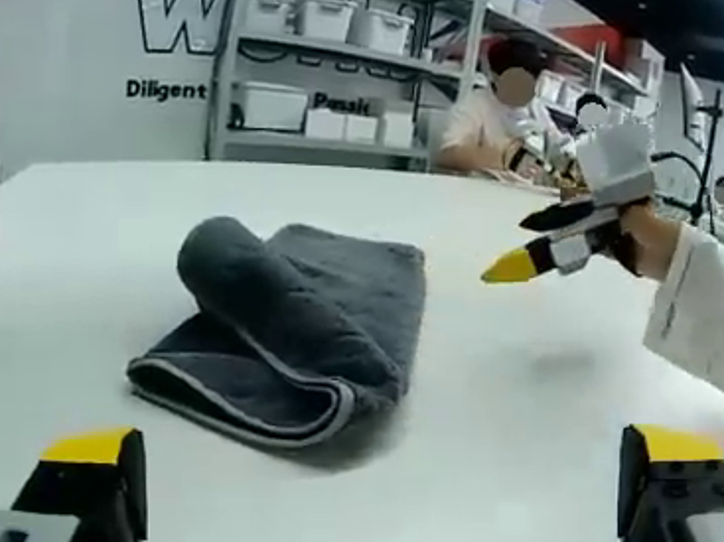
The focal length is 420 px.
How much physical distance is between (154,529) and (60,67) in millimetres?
2734

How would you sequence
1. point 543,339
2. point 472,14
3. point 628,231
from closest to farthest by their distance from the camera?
point 628,231, point 543,339, point 472,14

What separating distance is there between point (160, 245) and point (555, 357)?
0.480 m

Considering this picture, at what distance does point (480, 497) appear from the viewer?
0.725 feet

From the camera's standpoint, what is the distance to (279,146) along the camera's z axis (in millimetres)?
2412

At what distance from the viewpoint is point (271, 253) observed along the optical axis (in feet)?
1.018

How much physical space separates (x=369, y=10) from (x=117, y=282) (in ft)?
7.062

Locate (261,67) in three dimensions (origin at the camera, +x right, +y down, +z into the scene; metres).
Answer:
(-0.626, -1.232, 2.288)

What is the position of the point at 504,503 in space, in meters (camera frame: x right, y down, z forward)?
(0.085, 0.144, 0.217)

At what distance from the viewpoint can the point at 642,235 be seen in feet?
0.994

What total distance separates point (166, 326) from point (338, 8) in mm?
2134

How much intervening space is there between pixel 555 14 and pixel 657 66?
5.408 feet

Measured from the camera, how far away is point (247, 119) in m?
2.188

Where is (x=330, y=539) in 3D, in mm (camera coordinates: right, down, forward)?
(-18, 140, 185)

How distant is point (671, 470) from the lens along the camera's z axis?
0.072m

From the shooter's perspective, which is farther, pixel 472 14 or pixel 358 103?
pixel 358 103

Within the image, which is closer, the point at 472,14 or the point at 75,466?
the point at 75,466

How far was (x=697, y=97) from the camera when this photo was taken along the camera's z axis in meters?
1.484

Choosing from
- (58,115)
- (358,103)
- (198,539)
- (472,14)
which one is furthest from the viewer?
(358,103)

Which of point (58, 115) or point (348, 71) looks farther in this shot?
point (348, 71)

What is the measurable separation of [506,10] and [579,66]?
4.114 ft

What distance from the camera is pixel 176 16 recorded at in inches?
79.45

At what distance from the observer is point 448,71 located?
92.37 inches
